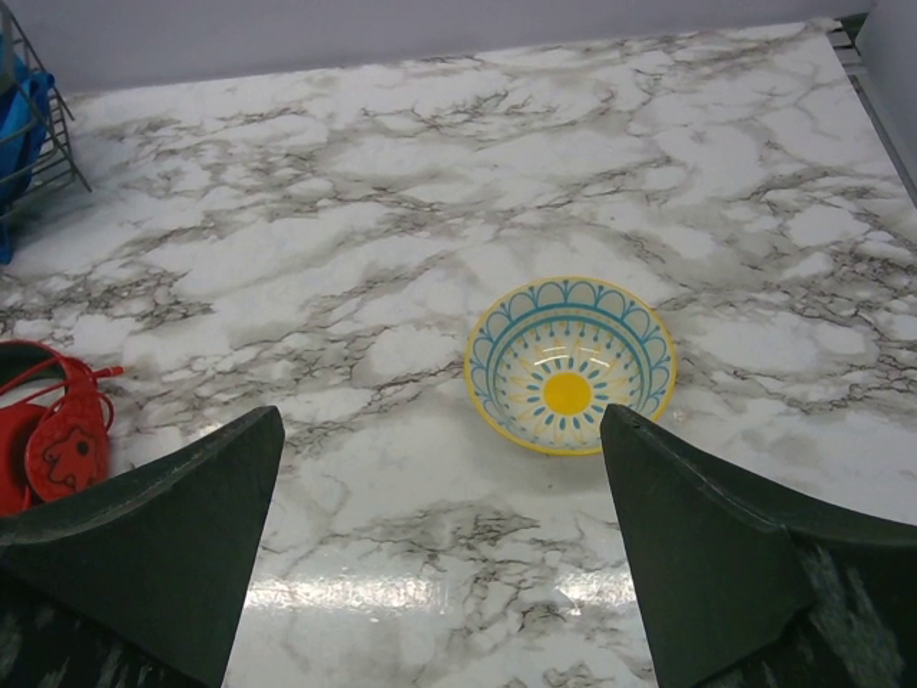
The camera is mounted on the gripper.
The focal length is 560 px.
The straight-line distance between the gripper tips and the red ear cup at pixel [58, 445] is 31.0 cm.
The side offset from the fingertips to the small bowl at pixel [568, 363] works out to 7.9 cm right.
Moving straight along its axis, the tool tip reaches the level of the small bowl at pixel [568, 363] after 15.7 cm.
